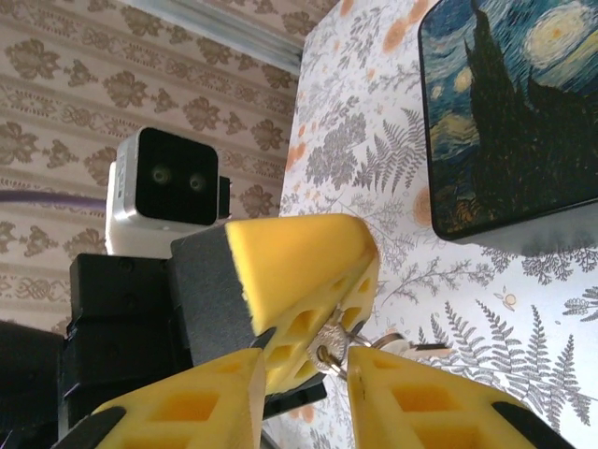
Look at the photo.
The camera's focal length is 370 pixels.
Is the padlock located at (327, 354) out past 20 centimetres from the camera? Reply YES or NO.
NO
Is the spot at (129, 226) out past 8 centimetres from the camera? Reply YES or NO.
YES
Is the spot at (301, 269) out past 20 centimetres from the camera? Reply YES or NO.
NO
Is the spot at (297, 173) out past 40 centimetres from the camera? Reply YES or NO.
YES
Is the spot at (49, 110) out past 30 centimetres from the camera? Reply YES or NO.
YES
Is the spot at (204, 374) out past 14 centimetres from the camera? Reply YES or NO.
NO
